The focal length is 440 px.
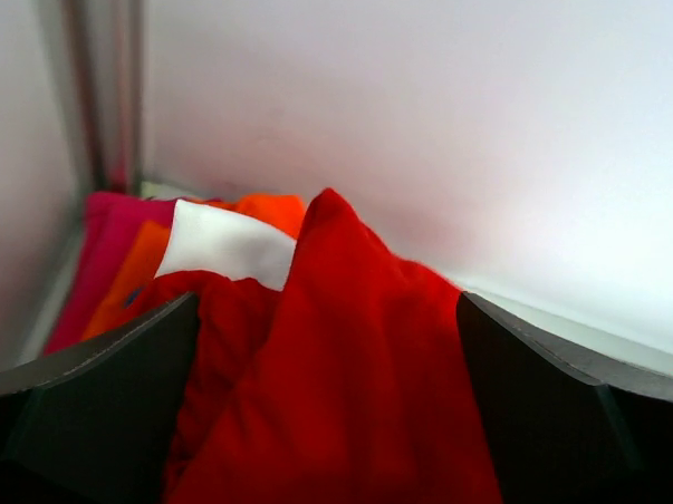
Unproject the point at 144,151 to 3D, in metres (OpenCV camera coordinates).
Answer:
(-0.110, -0.058, 0.249)

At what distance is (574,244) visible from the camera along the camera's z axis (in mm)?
276

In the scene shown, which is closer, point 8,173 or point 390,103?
point 8,173

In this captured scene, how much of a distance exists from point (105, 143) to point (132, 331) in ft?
0.472

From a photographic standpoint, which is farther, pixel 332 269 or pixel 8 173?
pixel 8 173

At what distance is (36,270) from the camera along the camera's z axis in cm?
22.0

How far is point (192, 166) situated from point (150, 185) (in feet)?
0.107

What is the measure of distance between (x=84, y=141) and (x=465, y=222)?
0.216 meters

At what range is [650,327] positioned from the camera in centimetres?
35.8

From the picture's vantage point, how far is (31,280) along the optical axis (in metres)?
0.218

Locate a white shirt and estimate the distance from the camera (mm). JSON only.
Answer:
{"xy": [228, 243], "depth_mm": 152}

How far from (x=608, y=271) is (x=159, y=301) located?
11.36 inches

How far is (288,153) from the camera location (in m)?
0.243

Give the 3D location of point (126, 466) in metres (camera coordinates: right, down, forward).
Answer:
(-0.048, 0.049, 0.098)

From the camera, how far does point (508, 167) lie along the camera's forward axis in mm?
226

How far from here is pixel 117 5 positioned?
0.167m

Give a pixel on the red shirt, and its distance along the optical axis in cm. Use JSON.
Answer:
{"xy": [352, 369], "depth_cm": 11.4}

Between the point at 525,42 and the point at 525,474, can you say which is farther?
the point at 525,42

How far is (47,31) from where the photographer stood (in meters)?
0.160
